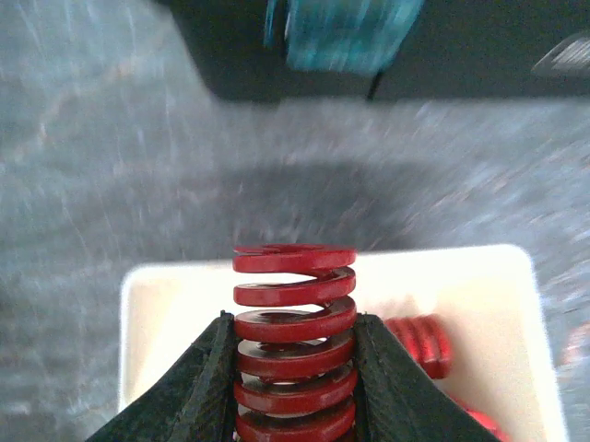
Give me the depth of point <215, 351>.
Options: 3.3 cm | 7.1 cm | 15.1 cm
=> 7.1 cm
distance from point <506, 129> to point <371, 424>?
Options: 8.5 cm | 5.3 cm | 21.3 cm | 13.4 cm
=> 21.3 cm
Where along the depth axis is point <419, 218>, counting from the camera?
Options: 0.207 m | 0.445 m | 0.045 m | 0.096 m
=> 0.207 m
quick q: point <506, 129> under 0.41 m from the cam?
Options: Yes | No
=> Yes
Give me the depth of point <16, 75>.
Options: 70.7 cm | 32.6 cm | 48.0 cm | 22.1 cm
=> 22.1 cm
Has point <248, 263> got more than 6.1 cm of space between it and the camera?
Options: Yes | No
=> Yes
